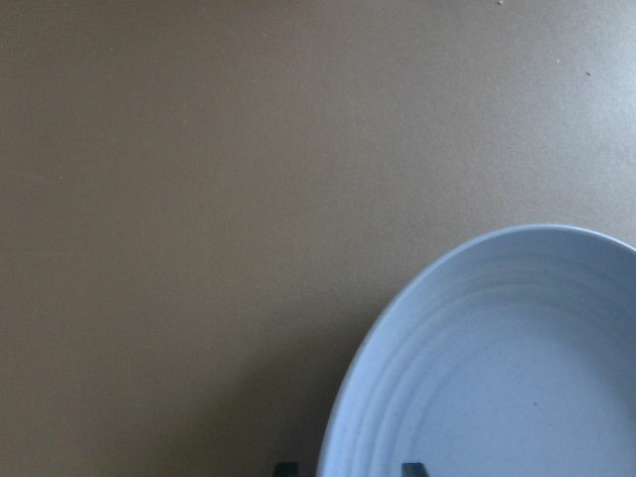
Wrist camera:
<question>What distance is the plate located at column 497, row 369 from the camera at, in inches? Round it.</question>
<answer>8in</answer>
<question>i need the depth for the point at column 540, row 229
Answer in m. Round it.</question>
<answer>0.19m</answer>
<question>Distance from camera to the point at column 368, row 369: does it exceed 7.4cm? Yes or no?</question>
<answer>yes</answer>
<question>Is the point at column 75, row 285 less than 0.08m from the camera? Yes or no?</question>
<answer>no</answer>
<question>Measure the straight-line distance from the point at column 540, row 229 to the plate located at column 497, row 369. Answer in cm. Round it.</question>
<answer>6cm</answer>
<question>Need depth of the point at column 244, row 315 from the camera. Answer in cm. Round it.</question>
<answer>18cm</answer>
